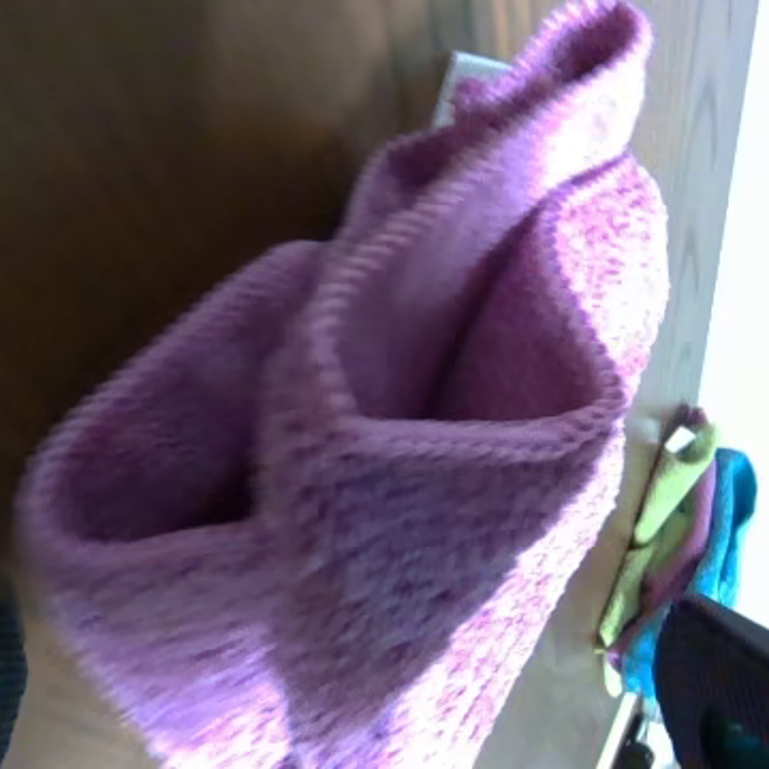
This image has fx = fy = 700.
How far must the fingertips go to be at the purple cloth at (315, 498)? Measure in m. From the end effector fingertips to the purple cloth at (315, 498) it is 0.030 metres.
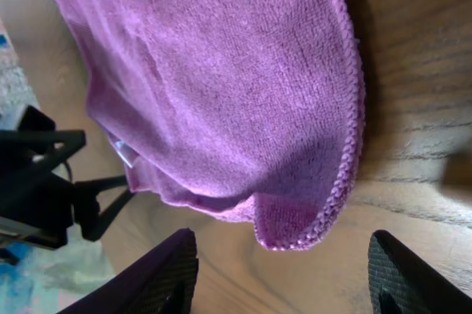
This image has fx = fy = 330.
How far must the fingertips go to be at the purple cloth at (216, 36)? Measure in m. From the end effector fingertips to the purple cloth at (216, 36) it is 0.106 metres.
